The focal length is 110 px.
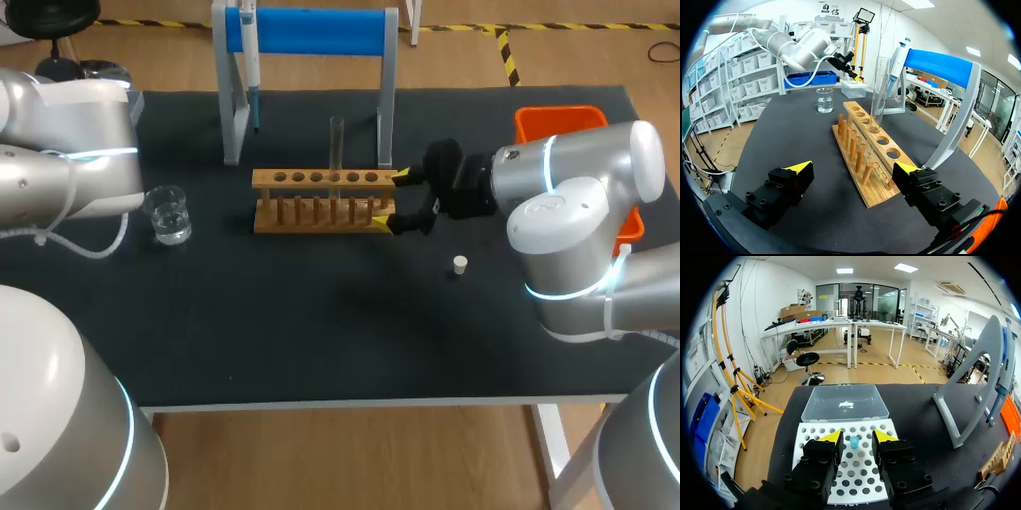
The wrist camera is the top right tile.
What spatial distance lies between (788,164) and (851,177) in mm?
142

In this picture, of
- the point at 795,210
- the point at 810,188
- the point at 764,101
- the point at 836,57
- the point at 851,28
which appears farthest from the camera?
the point at 764,101

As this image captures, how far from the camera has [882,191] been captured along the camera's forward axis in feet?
0.551

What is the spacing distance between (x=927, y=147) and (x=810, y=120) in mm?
391

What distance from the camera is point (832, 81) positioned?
1.661 meters

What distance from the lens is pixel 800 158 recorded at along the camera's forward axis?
23.6 cm

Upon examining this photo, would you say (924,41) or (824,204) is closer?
(824,204)

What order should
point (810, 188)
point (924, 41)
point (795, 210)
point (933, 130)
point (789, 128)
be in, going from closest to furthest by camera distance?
point (795, 210) → point (810, 188) → point (789, 128) → point (933, 130) → point (924, 41)

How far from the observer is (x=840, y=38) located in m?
1.237

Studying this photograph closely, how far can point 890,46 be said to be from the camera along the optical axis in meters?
2.151

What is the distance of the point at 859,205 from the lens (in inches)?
6.19

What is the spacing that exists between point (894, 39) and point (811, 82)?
2.299m

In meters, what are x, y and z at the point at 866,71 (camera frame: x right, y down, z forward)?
(0.335, -1.264, 2.322)

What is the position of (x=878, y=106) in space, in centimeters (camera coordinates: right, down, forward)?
(4.0, -3.1, 16.4)

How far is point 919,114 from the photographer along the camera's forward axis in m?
2.288

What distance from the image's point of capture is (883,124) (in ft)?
1.230

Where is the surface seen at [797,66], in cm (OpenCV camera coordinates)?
(-18.1, -19.7, 30.5)

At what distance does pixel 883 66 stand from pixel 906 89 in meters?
1.908

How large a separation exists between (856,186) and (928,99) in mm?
3297

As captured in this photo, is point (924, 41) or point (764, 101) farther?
point (924, 41)

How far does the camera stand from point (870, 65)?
7.443 feet

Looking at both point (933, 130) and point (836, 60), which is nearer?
point (933, 130)

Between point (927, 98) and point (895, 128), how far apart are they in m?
2.965
